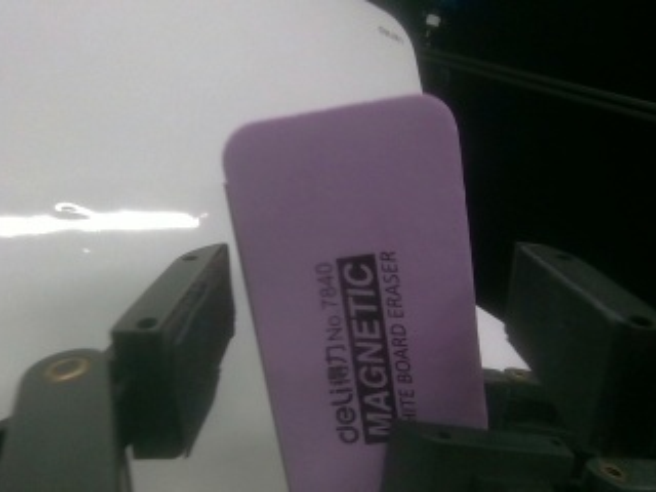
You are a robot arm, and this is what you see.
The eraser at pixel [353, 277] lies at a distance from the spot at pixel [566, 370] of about 4.6 cm.
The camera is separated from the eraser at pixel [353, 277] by 9.9 cm.
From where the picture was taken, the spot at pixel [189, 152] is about 19.4 cm away.
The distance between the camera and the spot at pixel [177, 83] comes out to 19.6 cm.
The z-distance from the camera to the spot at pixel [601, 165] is 140.5 cm.
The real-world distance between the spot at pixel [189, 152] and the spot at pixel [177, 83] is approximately 3.2 cm.
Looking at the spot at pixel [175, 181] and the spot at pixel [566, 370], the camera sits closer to the spot at pixel [566, 370].
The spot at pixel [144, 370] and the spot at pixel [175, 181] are 13.4 cm apart.
